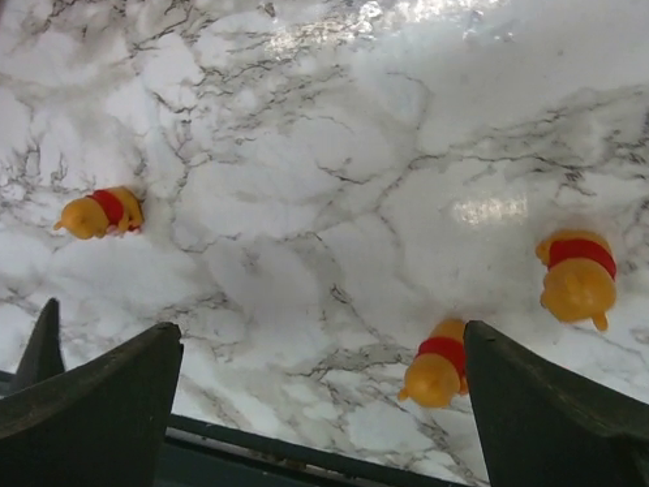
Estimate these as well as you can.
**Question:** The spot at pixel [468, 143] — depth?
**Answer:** 227 mm

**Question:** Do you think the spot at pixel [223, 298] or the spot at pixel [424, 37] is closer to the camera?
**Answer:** The spot at pixel [424, 37]

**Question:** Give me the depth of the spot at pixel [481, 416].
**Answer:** 126 mm

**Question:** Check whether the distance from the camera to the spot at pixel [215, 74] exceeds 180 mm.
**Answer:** Yes

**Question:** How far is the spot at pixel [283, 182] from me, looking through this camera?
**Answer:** 282 mm

